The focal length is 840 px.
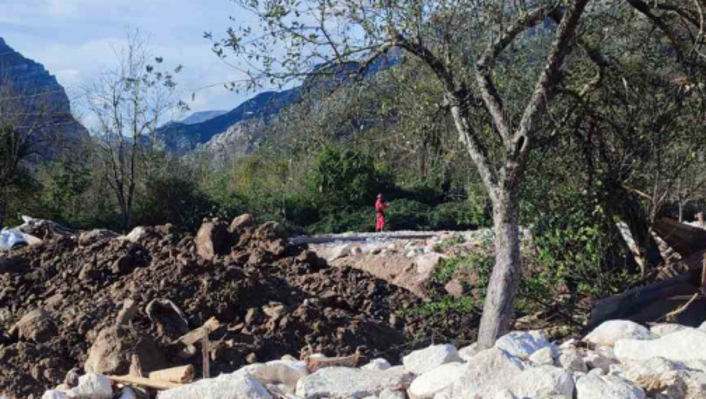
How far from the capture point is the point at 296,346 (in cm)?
722

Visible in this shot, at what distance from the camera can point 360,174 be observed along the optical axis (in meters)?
24.3

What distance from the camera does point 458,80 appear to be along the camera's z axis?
7.22m

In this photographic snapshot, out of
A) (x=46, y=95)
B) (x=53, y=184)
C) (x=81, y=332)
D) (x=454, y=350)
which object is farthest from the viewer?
(x=46, y=95)

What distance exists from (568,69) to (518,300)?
2265 mm

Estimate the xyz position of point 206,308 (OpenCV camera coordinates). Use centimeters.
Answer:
(-136, 101, 766)

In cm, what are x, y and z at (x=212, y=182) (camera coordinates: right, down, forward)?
(-417, -49, 2456)

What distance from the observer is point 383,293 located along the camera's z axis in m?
9.69

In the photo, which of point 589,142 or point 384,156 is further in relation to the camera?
point 384,156

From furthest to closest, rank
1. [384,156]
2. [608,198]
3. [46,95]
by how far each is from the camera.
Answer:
1. [46,95]
2. [384,156]
3. [608,198]

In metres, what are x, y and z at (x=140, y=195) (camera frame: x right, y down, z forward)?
(-5.47, -0.11, 21.29)

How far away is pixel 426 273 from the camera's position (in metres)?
11.1

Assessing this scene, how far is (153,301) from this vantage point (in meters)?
7.41

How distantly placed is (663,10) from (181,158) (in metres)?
17.8

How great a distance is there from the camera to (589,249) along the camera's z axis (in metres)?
8.12

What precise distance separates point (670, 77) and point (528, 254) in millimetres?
2150

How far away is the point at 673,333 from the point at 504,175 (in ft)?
6.09

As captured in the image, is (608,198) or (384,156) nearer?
(608,198)

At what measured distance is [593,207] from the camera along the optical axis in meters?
8.09

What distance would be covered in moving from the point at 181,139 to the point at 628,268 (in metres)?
20.4

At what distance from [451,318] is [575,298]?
1.21m

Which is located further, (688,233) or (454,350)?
(688,233)

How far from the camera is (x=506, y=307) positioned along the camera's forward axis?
6.71 meters
